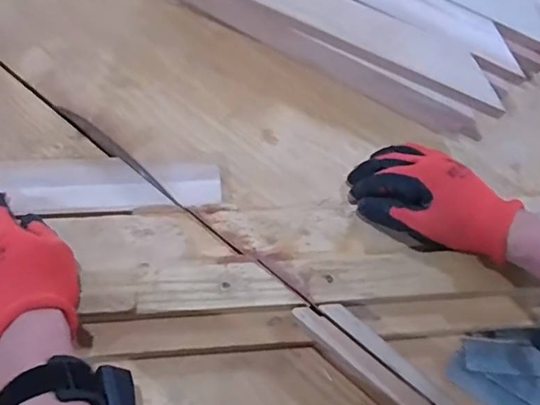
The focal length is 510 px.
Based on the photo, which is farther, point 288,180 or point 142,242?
point 288,180

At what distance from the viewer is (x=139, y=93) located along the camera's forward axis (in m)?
0.573

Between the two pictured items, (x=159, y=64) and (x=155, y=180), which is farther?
(x=159, y=64)

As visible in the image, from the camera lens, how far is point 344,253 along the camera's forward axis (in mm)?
482

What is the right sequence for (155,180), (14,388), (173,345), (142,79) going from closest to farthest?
(14,388)
(173,345)
(155,180)
(142,79)

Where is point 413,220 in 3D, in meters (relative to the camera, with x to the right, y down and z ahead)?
(0.130, 0.017, 0.470)

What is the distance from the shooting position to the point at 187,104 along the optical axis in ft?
1.881

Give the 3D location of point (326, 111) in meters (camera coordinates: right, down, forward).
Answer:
(0.063, -0.104, 0.584)

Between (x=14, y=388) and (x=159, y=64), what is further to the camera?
(x=159, y=64)

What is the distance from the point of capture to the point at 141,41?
0.605 metres

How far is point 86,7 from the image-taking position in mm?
622

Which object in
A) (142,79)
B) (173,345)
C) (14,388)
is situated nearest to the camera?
(14,388)

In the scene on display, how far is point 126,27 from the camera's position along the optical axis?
0.612 metres

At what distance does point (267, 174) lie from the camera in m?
0.542

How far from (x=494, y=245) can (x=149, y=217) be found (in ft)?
1.036

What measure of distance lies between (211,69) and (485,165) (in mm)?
333

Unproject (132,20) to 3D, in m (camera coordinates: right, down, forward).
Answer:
(-0.170, -0.222, 0.616)

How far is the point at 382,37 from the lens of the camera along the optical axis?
56.4 cm

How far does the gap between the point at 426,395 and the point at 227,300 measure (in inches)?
7.14

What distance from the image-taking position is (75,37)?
0.598 meters

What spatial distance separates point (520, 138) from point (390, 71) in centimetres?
17.6

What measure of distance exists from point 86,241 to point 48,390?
0.569 ft

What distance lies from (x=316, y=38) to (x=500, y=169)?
252 millimetres
